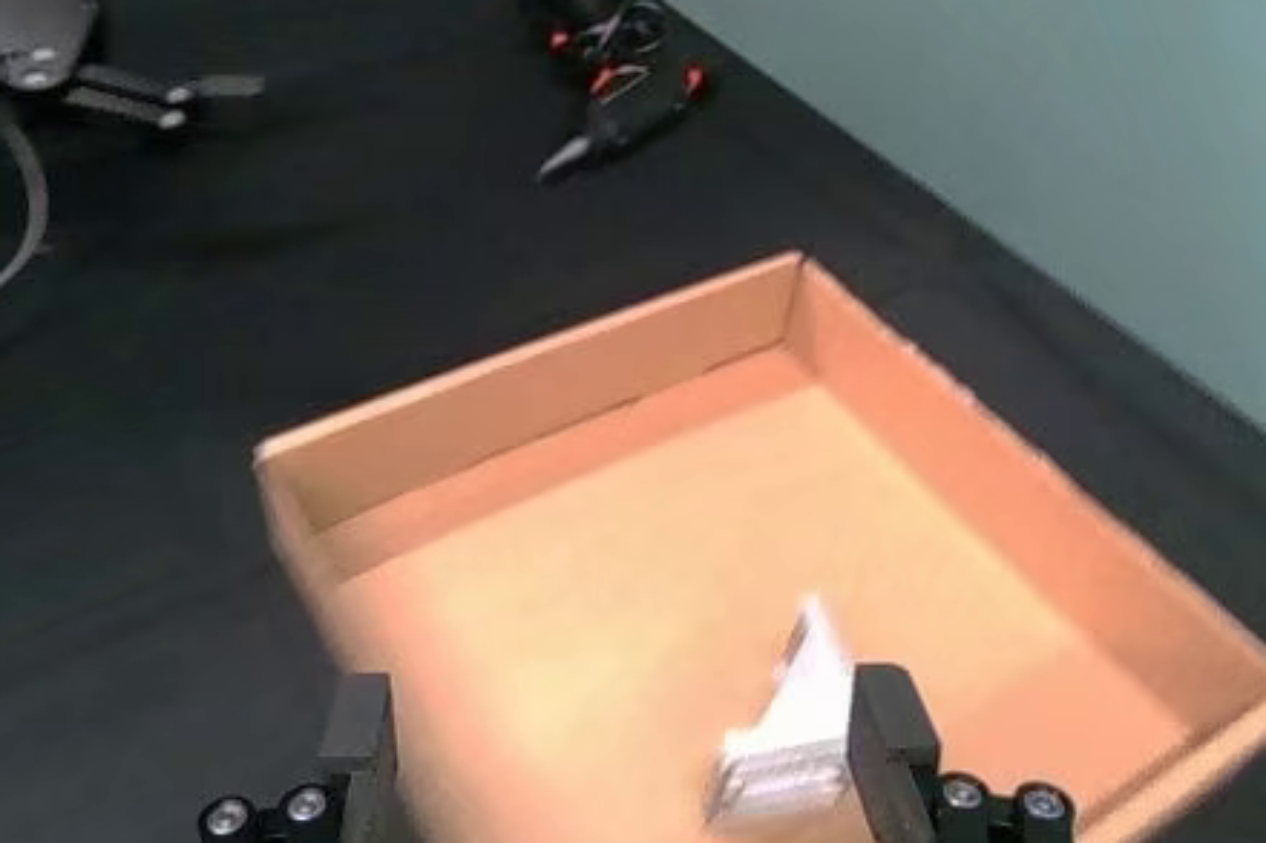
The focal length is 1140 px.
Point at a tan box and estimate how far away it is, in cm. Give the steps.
Location: (576, 530)
Edges: (408, 790), (1060, 474)
Span in pixels = √((1060 − 408)² + (790 − 474)²) = 725 px
Real span ≈ 20.6 cm
Depth = focal length × real span / span in pixels = 1140 × 20.6 / 725 = 32.4 cm
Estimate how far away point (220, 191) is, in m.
0.480
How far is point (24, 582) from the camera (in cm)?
32.8
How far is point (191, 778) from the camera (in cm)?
28.6
